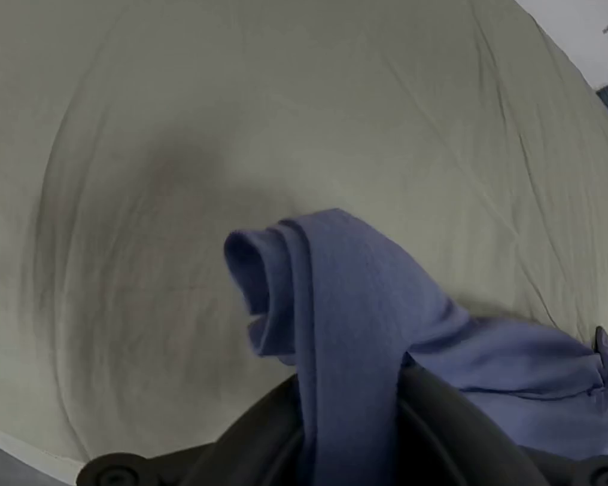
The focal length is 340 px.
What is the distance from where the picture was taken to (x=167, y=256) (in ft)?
0.58

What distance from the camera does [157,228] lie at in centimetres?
17.9

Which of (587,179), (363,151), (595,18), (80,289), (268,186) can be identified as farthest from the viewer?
(595,18)

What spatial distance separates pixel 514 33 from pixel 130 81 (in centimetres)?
74.6

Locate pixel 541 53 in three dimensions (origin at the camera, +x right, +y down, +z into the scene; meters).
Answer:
(0.566, -0.455, 0.593)

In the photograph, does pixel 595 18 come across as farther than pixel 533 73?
Yes

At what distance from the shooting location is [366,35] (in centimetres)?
29.7

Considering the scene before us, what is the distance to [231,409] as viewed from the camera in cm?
17.0

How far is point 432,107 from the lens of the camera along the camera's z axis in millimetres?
310

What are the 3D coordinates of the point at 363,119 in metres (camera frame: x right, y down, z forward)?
(0.048, -0.102, 0.264)

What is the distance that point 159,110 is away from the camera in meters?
0.20

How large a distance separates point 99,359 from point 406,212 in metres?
0.23

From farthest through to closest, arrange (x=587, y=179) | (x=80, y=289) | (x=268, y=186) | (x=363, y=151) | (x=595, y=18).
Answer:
(x=595, y=18)
(x=587, y=179)
(x=363, y=151)
(x=268, y=186)
(x=80, y=289)

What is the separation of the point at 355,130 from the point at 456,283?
152 mm

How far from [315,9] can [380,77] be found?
9.6 cm

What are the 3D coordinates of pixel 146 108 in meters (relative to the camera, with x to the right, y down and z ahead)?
(-0.102, -0.080, 0.191)

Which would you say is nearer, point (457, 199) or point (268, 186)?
point (268, 186)

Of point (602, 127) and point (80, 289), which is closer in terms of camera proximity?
point (80, 289)

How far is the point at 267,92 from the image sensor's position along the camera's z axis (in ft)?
0.76

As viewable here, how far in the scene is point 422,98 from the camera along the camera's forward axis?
0.30m

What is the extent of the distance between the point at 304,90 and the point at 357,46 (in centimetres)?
9.5

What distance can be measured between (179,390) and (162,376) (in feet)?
0.04

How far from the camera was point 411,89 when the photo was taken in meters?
0.30
